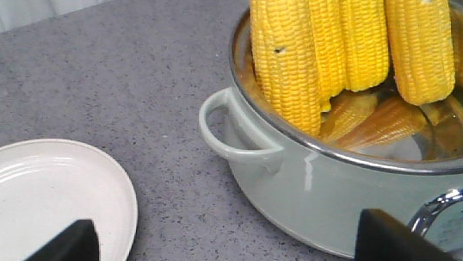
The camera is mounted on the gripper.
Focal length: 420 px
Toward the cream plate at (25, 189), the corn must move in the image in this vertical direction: down.
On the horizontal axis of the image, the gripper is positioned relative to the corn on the left.
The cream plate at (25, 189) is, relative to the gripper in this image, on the left.
